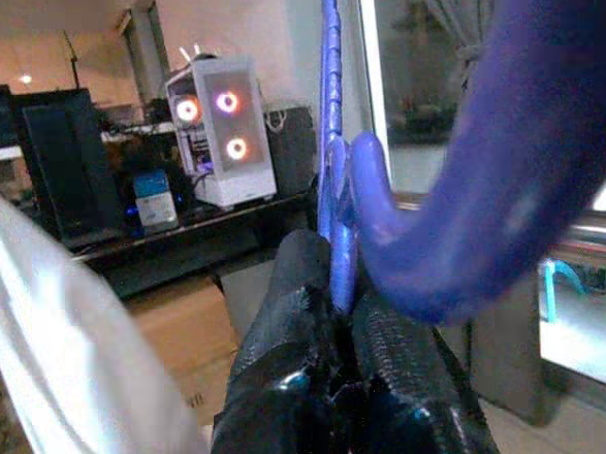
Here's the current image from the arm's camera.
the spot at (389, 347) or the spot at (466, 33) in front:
The spot at (389, 347).
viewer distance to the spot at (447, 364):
2.6 inches.
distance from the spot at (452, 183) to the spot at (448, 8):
43.1 inches.
